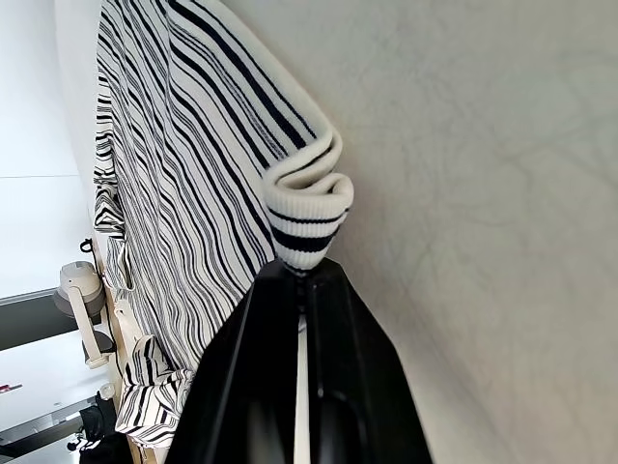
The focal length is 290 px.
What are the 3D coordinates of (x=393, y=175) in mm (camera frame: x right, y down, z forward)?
(22, -19, 76)

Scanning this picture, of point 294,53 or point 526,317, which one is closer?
point 526,317

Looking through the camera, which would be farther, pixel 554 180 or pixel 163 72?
pixel 163 72

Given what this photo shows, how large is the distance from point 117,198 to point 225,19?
29.5 centimetres

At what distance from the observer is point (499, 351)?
0.226ft

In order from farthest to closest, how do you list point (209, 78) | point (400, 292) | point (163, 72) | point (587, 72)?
point (163, 72) → point (209, 78) → point (400, 292) → point (587, 72)

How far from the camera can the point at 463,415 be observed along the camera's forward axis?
3.00 inches

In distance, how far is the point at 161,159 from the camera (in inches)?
7.11

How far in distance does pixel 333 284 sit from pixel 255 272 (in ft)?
0.189

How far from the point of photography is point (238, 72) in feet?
0.340

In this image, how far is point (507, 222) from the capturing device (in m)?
0.064

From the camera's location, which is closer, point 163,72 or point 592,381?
point 592,381

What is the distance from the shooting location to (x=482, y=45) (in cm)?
6.2

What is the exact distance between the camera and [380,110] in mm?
76

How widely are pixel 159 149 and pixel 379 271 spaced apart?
164 millimetres

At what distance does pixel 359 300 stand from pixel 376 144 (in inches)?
1.62

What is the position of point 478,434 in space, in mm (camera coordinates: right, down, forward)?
(43, 48, 74)

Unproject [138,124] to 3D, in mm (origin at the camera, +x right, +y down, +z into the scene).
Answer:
(-123, -89, 211)

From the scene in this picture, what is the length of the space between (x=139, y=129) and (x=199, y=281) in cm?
12.9

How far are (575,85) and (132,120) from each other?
0.256 meters

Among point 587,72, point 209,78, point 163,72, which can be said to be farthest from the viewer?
point 163,72

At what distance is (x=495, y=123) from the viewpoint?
63mm

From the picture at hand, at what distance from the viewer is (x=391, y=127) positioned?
0.075 m
